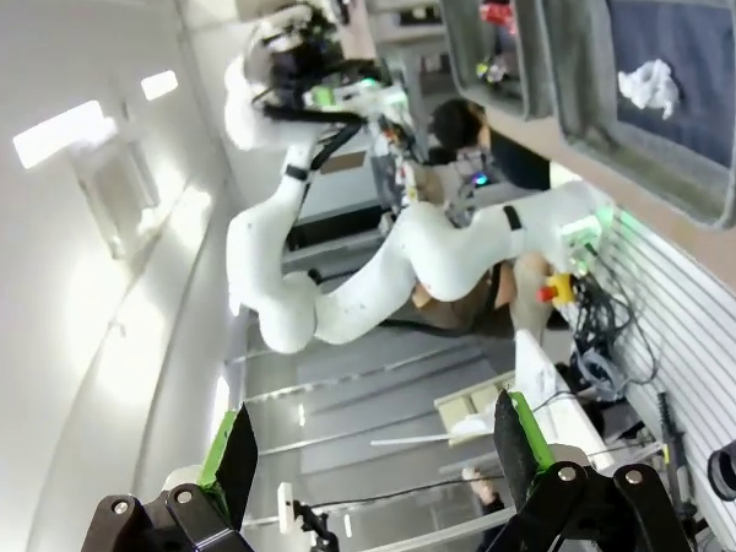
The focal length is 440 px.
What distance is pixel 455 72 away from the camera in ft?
2.586

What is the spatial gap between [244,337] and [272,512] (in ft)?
5.712

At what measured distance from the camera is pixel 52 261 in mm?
1818

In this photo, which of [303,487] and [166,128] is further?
[166,128]

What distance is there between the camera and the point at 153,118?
351.5 centimetres

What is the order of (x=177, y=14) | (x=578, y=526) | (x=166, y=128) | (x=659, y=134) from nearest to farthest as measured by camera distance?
1. (x=578, y=526)
2. (x=659, y=134)
3. (x=166, y=128)
4. (x=177, y=14)

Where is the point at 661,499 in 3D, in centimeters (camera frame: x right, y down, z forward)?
(6.6, 4.9, 7.5)

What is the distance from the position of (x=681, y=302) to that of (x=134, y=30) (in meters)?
4.462

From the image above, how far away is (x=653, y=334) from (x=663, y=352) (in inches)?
1.62

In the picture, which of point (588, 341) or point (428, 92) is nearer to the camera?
point (588, 341)

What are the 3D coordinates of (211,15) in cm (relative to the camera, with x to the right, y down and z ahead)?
(-187.5, -318.9, 458.7)

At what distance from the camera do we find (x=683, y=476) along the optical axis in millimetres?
629

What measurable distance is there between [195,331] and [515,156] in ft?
8.680

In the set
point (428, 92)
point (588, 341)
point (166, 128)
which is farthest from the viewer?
point (166, 128)

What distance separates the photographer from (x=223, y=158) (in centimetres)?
530.1

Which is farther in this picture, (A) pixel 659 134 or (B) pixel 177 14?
(B) pixel 177 14

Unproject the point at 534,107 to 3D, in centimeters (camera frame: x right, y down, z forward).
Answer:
(23.1, -23.6, 56.6)

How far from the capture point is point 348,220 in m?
5.660

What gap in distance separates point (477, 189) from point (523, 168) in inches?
36.06

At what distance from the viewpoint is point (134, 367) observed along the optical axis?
2.277 metres

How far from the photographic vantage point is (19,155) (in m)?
1.676

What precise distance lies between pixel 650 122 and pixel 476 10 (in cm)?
45.9

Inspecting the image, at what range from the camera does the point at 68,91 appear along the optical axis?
7.183 ft
